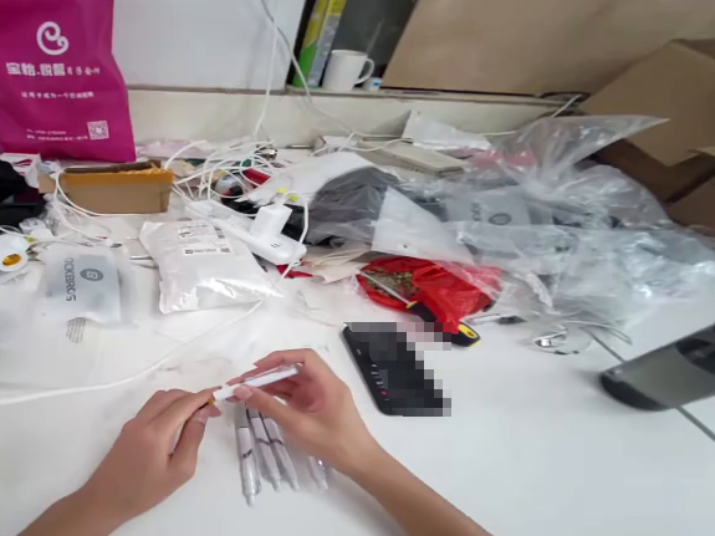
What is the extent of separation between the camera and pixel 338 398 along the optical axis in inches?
12.80

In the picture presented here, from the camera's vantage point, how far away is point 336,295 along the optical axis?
622 mm

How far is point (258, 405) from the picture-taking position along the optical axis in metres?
0.317

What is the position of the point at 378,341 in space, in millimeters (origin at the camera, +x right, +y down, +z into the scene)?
(28, 125, 543)

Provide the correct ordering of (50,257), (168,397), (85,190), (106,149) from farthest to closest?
(106,149) > (85,190) > (50,257) > (168,397)

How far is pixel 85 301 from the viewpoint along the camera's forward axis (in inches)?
16.30

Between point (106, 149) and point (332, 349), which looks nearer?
point (332, 349)

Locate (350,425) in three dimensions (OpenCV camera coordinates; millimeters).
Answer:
(0, 171, 322)

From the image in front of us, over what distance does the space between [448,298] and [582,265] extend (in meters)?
0.215

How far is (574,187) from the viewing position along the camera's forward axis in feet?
2.797

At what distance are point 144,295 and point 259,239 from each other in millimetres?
226

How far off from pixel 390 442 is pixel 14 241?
2.042 ft

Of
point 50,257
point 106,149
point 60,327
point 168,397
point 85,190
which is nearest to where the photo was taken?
point 168,397

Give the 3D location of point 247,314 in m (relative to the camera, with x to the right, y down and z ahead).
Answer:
(-0.138, 0.076, 0.516)

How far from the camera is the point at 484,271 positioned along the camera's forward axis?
65.0 centimetres

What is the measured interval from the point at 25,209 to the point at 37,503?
571 millimetres

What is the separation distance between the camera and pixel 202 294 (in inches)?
19.19

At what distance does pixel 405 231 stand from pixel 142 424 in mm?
523

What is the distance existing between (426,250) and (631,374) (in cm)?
34.5

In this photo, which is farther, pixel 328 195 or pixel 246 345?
pixel 328 195

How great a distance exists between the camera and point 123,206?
0.647 meters

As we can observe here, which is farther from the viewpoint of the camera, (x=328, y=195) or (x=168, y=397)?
(x=328, y=195)

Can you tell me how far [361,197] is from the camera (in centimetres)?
68.9
